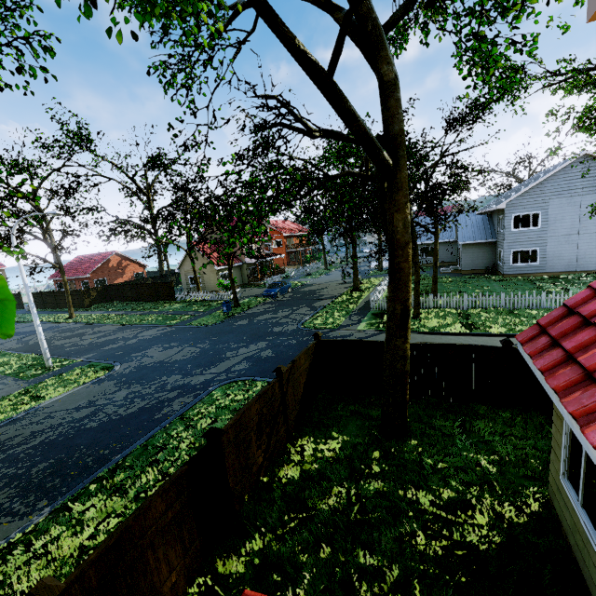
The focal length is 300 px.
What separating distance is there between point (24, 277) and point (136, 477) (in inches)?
588

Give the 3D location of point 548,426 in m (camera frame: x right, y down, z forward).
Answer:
(6.63, 3.41, 7.87)

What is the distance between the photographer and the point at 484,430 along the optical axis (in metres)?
7.76

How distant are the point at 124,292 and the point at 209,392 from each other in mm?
32512

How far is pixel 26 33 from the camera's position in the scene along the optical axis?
6.43m

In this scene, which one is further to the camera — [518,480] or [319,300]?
[319,300]

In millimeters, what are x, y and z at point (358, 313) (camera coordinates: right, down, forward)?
(4337, 1109, 21516)

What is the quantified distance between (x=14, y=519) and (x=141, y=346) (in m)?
13.1

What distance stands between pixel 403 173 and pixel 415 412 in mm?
6592

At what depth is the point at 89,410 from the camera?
39.1 ft

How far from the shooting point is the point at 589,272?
24234 millimetres

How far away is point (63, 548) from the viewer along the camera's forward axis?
19.5 feet

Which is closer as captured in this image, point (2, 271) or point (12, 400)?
point (12, 400)

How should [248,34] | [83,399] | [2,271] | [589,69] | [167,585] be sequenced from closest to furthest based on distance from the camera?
[167,585] → [248,34] → [83,399] → [589,69] → [2,271]

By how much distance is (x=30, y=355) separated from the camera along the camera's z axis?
20250mm

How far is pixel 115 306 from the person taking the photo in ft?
119

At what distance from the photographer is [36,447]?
983 cm

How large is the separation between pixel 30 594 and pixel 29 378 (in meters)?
17.4

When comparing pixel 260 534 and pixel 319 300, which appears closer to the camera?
pixel 260 534

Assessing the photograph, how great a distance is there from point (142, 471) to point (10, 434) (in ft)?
22.1

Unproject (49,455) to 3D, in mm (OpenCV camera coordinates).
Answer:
(-7762, 4937, 9320)

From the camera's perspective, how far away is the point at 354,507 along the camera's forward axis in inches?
233

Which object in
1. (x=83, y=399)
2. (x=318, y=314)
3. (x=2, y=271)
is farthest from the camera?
(x=2, y=271)
